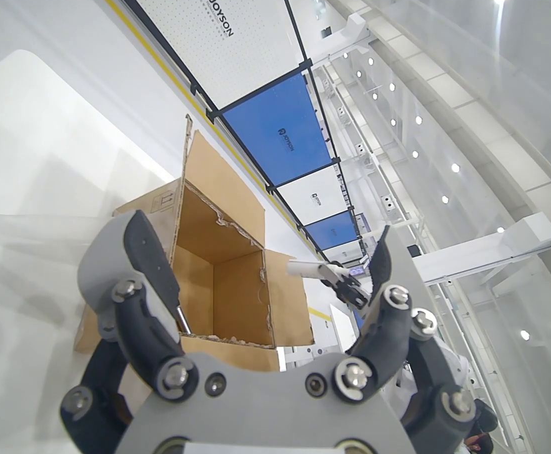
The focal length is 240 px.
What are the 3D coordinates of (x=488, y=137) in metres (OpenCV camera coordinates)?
(4.172, -1.749, 4.519)

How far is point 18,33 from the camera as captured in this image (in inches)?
35.71

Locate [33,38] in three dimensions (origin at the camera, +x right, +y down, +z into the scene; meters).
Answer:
(-1.178, -0.917, 0.972)

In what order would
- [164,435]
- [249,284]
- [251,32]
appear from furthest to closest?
1. [251,32]
2. [249,284]
3. [164,435]

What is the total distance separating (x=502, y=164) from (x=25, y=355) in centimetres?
617.6

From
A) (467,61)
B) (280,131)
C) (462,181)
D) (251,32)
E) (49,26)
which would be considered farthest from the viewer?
(462,181)

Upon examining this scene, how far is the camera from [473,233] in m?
5.67

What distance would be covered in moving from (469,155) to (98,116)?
265.74 inches

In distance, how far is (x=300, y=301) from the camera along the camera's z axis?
1.969 ft

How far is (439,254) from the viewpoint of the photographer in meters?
5.33

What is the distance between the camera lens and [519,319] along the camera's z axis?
5.39m

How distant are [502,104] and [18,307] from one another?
6534 millimetres

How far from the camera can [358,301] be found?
456mm

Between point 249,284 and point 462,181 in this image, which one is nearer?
point 249,284

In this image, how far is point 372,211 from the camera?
6.67m

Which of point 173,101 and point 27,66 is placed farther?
point 173,101

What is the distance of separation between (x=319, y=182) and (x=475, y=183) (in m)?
3.99

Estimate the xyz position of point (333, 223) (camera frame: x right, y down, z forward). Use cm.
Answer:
(113.5, -7.1, 470.6)

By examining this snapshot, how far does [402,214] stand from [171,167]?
6581mm

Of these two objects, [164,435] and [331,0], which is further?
[331,0]

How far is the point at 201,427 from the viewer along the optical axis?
5.2cm

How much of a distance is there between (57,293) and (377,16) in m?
8.51

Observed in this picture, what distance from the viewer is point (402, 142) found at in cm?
694.5
